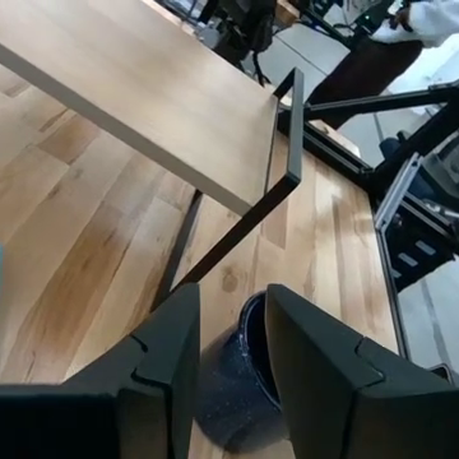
In the direction the gripper is pointing, how far off is the black speckled mug at (240,420)? Answer in mm.
123 millimetres from the fingertips.
Give the two-axis move, ignoring depth, that centers the gripper on the black speckled mug at (240,420). Answer in mm.
Roughly 16 millimetres right and 160 millimetres down.
